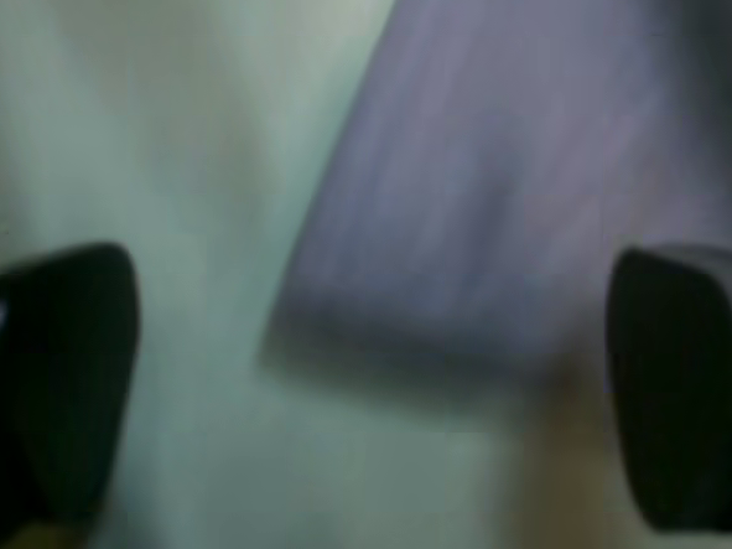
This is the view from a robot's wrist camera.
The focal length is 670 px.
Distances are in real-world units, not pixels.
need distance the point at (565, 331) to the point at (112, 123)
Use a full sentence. From the point at (565, 331) to the point at (112, 123) it is 10.7 centimeters.
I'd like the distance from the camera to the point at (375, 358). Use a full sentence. The camera is separated from the point at (375, 358) by 13.8 centimeters.
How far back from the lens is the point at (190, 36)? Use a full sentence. In camera coordinates, the point at (190, 36) has a depth of 15.8 centimeters.
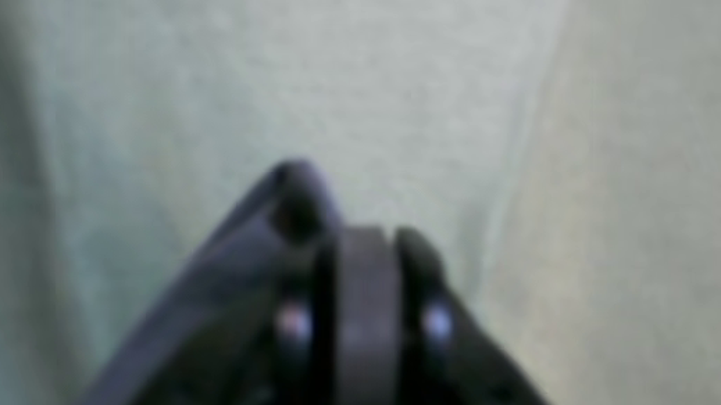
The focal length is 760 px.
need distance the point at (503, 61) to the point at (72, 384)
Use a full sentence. From the point at (503, 61) to the point at (72, 384) it is 11.0 centimeters.
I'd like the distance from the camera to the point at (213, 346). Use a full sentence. The camera is separated from the point at (213, 346) by 9.3 centimeters.
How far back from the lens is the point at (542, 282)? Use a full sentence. In camera coordinates, the point at (542, 282) has a depth of 16.2 centimeters.
